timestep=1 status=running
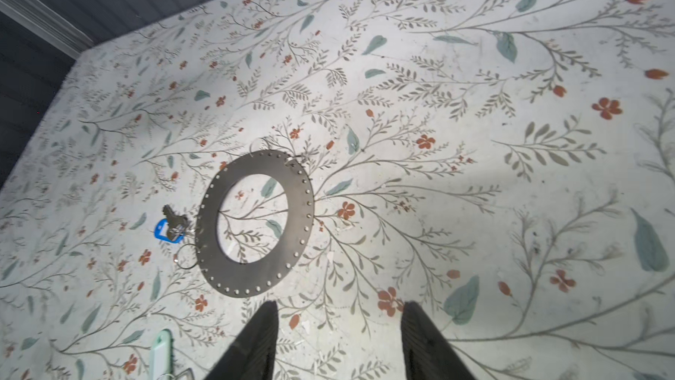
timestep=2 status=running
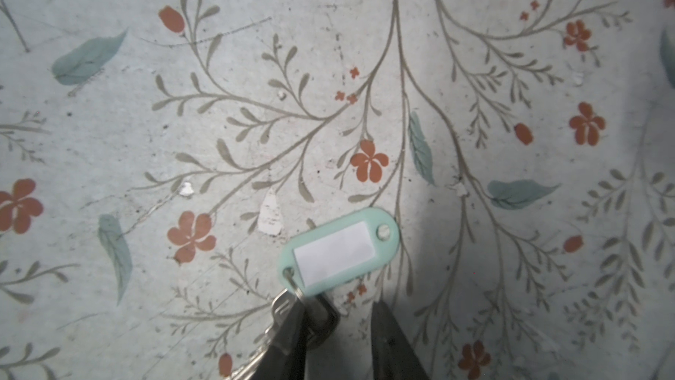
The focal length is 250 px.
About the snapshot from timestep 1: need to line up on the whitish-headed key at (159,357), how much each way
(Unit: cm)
left by 16.3 and down by 15.8
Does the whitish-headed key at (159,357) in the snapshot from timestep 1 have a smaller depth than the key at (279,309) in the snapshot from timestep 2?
no
